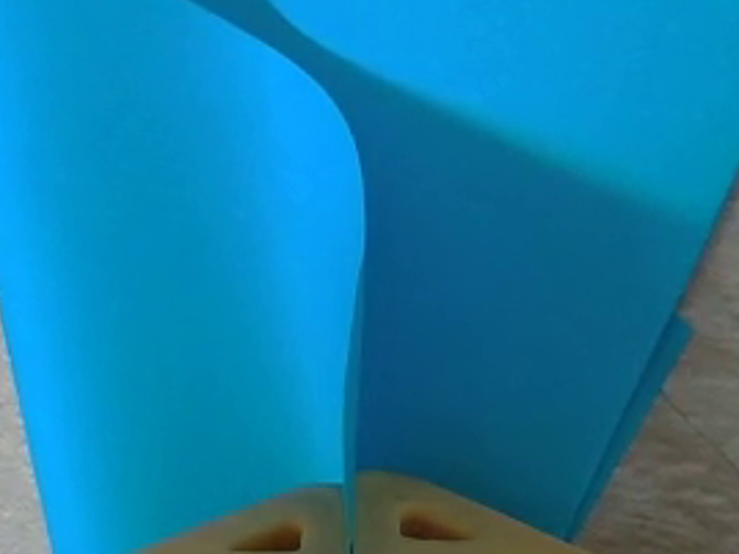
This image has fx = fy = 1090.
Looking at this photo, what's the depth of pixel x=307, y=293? 101 mm
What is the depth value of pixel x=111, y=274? 113 mm
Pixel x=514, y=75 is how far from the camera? 90 mm
